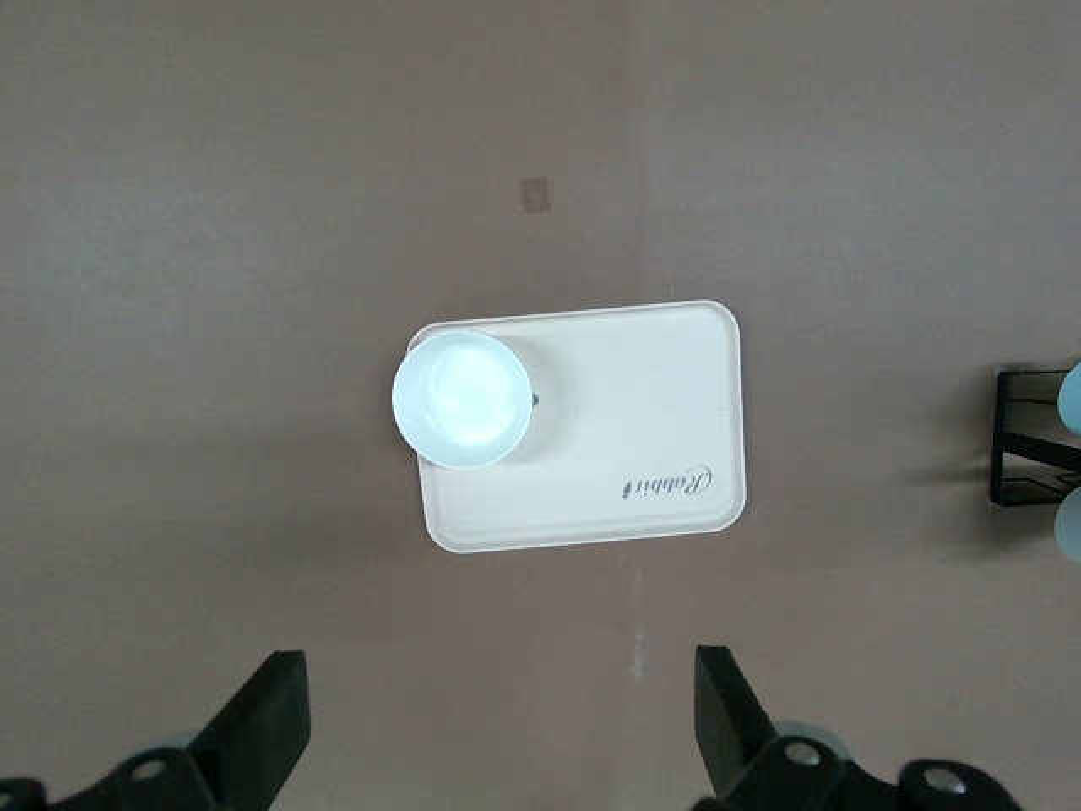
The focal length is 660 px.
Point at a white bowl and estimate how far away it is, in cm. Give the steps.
Position in the image: (458, 397)
Edges: (392, 399), (532, 399)
Size in pixels = 532 - 392 = 140 px
True size ~ 12.1 cm
Depth = focal length * true size / size in pixels = 660 * 12.1 / 140 = 57.0 cm
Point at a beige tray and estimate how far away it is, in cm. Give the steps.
Position in the image: (642, 423)
Edges: (571, 313), (591, 540)
Size in pixels = sqrt((591 - 571)**2 + (540 - 313)**2) = 228 px
True size ~ 21.7 cm
Depth = focal length * true size / size in pixels = 660 * 21.7 / 228 = 62.8 cm
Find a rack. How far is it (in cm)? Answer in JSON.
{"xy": [1015, 445], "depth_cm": 60.0}
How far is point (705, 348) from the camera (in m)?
0.605
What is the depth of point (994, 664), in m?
0.659
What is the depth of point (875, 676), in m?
0.659
